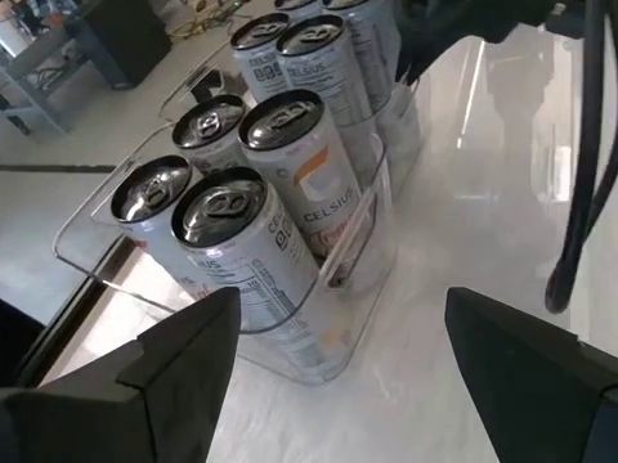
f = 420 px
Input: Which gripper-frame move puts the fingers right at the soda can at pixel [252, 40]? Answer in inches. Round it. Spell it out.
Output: two inches left, three inches up and ten inches forward
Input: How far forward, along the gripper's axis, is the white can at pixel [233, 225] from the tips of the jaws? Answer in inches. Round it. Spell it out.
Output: four inches
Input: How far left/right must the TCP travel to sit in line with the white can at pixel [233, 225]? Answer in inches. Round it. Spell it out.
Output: two inches left
